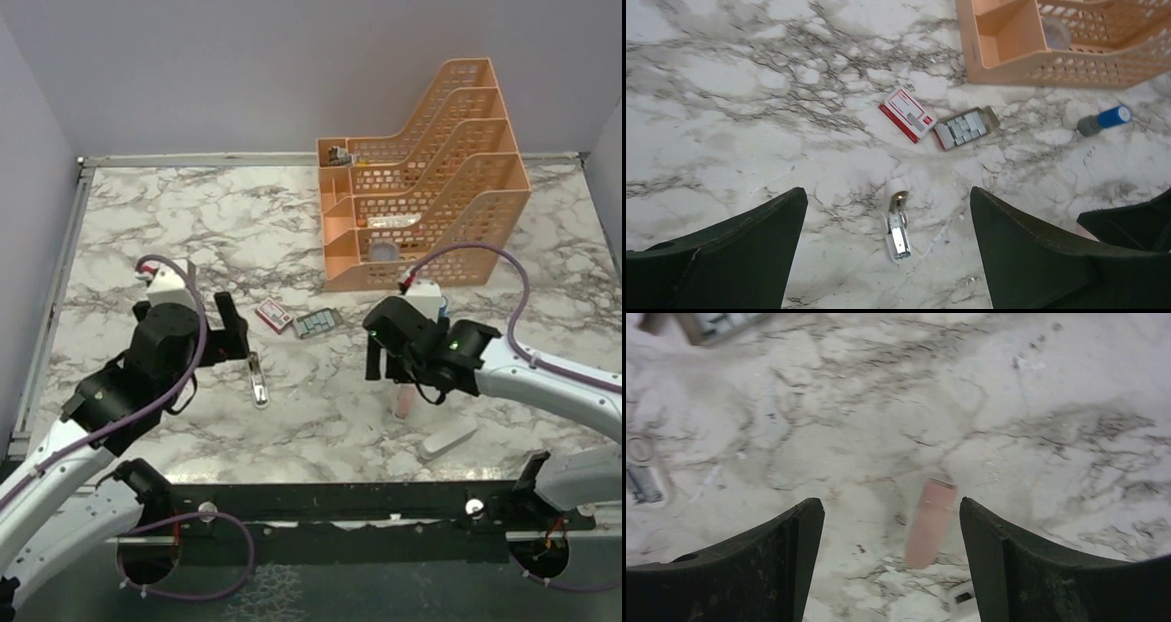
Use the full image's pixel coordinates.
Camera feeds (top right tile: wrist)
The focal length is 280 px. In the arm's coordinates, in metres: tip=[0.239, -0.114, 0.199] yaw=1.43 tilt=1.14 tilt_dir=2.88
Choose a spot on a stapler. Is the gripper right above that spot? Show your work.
Stapler: pixel (896, 222)
Spot straight below the gripper: (852, 213)
Gap right in the picture ≈ 0.049 m
Gap up in the picture ≈ -0.010 m
Picture right, in the arm's axes = (cos(yaw), sin(yaw)) = (cos(1.43), sin(1.43)) = (0.140, 0.990)
Picture up, in the arm's axes = (-sin(yaw), cos(yaw)) = (-0.990, 0.140)
Move = gap right × picture right + gap up × picture up = 0.049 × (0.140, 0.990) + (-0.010) × (-0.990, 0.140) = (0.017, 0.047) m
Goal = tip + move = (0.239, -0.114) + (0.017, 0.047) = (0.256, -0.067) m
Length of the move = √(0.017² + 0.047²) = 0.050 m
Lined up (within 0.02 m)? 0.050 ≥ 0.02, so no
